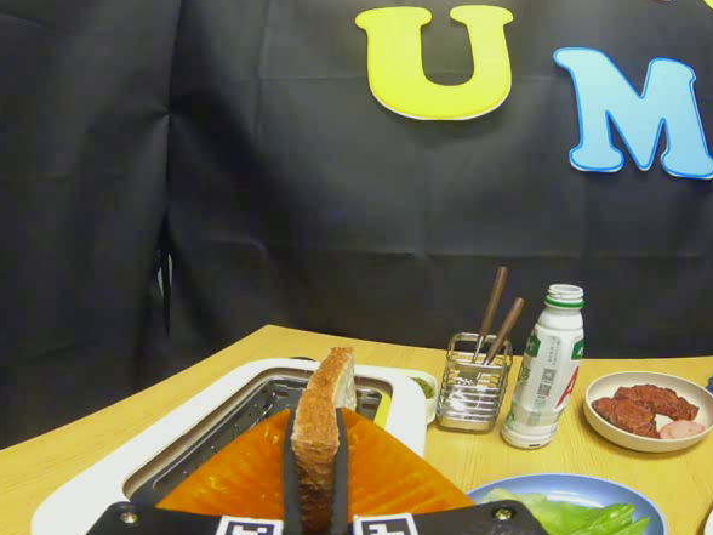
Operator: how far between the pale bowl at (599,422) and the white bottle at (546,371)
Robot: About 0.142 m apart.
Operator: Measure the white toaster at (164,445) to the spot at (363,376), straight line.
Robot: It comes to 0.119 m.
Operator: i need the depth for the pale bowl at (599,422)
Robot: About 0.359 m.
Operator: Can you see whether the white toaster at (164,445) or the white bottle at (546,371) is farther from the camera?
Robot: The white bottle, it's more distant.
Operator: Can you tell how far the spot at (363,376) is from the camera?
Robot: 0.220 m from the camera.
